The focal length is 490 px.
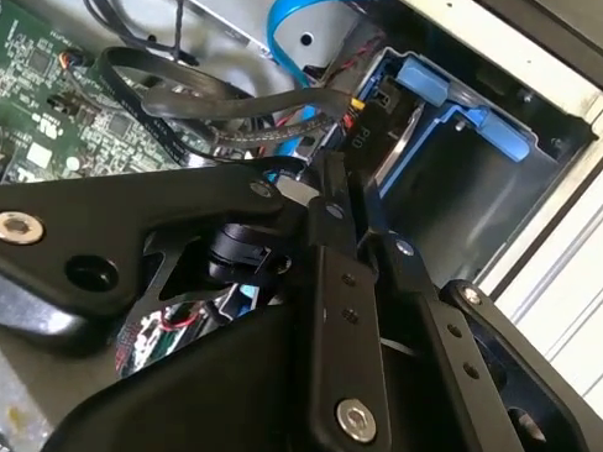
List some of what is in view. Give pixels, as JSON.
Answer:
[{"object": "flat blue wire", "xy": [288, 4]}]

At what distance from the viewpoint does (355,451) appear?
6.2 cm

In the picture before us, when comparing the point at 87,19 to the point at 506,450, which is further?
the point at 87,19

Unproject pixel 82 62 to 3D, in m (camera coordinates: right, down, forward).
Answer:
(-0.131, -0.098, 0.293)

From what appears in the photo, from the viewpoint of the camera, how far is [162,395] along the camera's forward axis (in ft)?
0.217

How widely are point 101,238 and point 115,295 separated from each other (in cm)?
1.2

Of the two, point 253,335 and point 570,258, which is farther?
point 570,258

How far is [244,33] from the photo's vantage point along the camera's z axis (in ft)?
0.679

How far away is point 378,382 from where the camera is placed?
0.244ft

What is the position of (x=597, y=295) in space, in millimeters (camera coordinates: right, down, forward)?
(201, 47, 324)

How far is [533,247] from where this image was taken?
156mm

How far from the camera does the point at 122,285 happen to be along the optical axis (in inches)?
2.87

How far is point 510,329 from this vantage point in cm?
11.1

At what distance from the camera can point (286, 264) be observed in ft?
0.379

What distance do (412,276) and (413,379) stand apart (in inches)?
1.25

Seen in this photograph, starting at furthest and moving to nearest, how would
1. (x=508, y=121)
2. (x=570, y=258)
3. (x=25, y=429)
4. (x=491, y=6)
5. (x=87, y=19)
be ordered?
(x=570, y=258)
(x=87, y=19)
(x=508, y=121)
(x=491, y=6)
(x=25, y=429)

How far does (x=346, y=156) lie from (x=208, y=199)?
7.6cm
